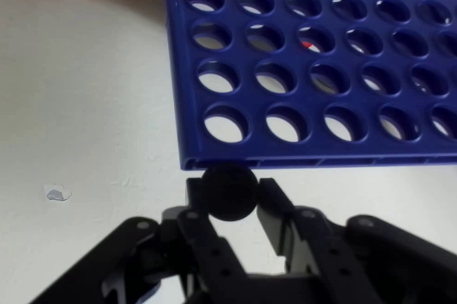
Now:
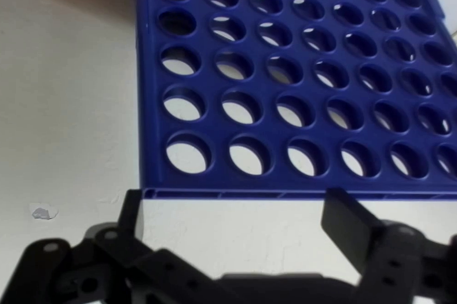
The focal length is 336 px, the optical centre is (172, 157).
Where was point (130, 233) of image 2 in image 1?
on the gripper
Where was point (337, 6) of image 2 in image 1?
out of view
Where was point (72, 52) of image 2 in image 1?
[79, 38]
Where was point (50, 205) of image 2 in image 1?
[63, 187]
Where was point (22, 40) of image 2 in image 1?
[30, 25]
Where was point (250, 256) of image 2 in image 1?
[257, 239]
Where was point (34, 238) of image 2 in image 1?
[49, 219]
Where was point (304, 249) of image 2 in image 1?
hidden
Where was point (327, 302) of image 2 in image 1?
on the gripper
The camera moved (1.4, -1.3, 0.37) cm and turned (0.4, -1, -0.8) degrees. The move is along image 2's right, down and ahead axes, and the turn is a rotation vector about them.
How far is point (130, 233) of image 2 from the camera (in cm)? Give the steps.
Match in image 1: it moves with the camera, so can't triangulate
Depth ≈ 11.5 cm
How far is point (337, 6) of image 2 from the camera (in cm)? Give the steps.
Match in image 1: out of view, so can't triangulate
Depth ≈ 23.8 cm
